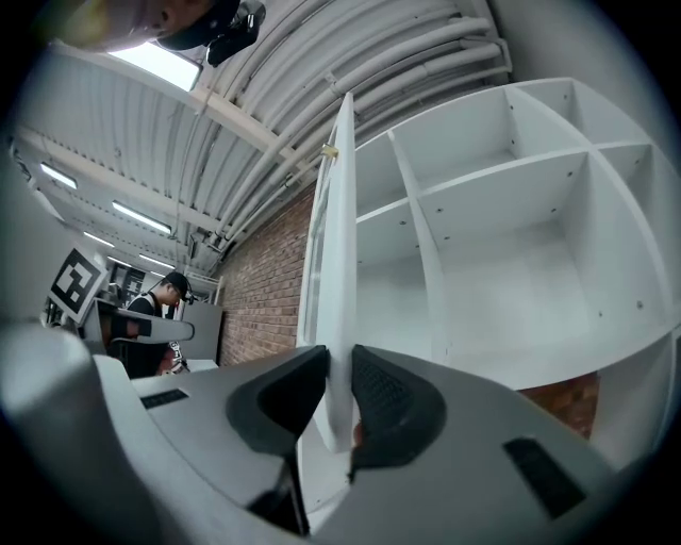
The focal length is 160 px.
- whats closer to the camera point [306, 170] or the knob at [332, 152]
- That's the knob at [332, 152].
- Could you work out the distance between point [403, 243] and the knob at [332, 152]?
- approx 32 centimetres
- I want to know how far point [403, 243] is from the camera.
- Roughly 41 centimetres from the viewpoint.
